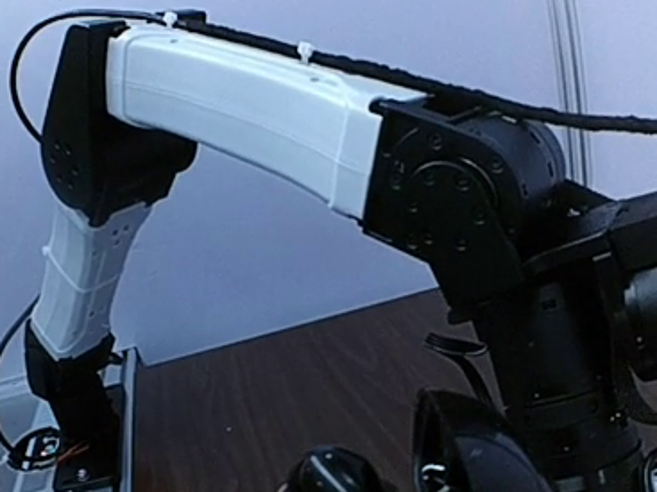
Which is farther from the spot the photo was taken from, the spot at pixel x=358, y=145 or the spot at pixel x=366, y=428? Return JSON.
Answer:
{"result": "spot at pixel x=366, y=428"}
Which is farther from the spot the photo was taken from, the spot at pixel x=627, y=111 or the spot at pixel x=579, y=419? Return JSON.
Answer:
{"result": "spot at pixel x=627, y=111"}
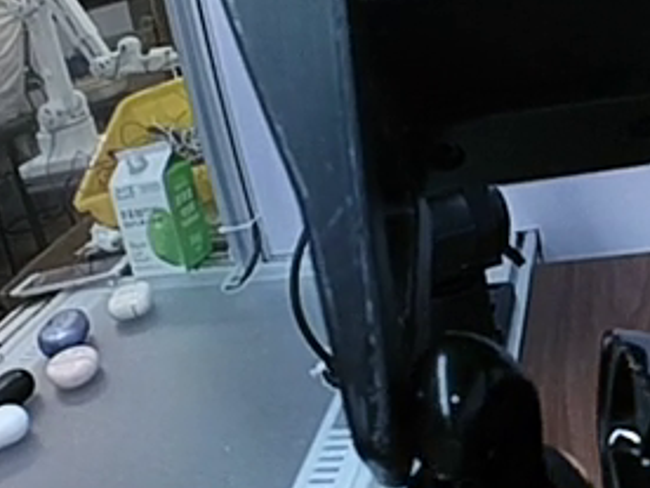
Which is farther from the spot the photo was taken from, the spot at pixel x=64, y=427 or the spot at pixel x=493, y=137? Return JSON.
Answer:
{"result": "spot at pixel x=64, y=427"}
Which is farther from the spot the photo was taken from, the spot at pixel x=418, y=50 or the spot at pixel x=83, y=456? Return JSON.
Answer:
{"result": "spot at pixel x=83, y=456"}
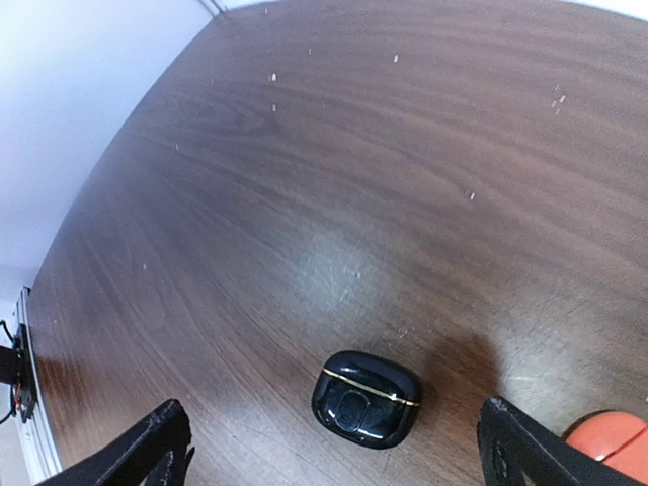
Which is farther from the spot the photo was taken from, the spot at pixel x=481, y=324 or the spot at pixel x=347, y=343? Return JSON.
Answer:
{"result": "spot at pixel x=347, y=343"}
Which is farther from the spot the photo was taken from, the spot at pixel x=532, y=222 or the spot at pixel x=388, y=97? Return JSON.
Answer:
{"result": "spot at pixel x=388, y=97"}
